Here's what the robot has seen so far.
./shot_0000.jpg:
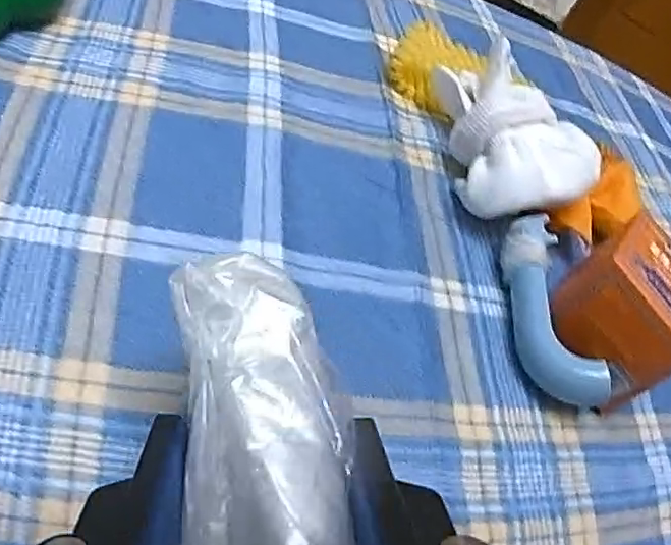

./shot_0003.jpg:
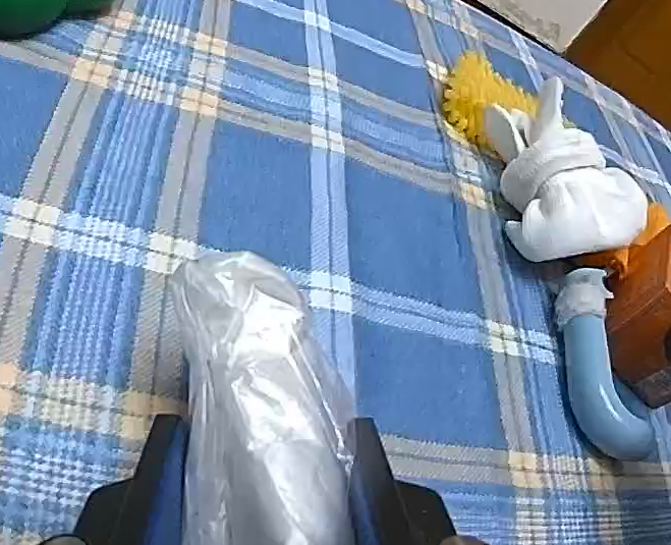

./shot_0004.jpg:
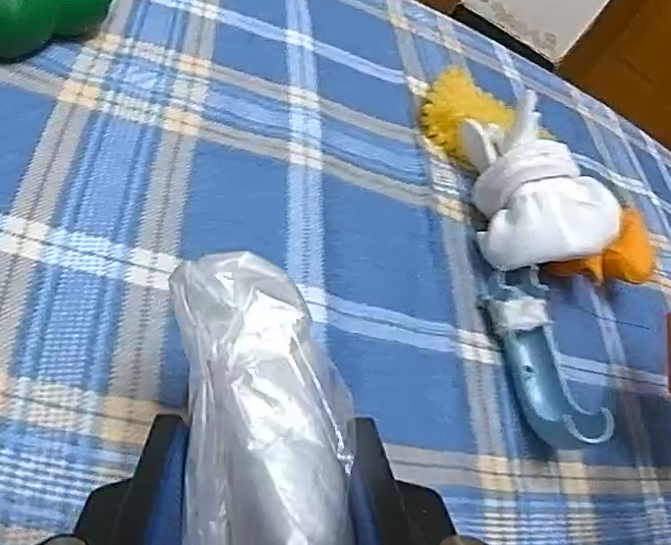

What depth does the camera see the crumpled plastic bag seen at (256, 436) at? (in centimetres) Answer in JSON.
{"answer_cm": 10.1}
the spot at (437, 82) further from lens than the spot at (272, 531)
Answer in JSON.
{"answer": true}
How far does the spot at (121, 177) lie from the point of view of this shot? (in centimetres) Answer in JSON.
{"answer_cm": 18.8}
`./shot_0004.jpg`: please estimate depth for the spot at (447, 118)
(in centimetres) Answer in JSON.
{"answer_cm": 27.9}
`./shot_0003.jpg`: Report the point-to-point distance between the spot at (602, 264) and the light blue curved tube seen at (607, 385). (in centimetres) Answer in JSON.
{"answer_cm": 5.8}
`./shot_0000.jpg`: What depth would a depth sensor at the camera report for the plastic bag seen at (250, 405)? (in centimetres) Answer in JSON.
{"answer_cm": 10.3}
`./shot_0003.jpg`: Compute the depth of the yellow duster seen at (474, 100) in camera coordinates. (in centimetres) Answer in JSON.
{"answer_cm": 26.9}
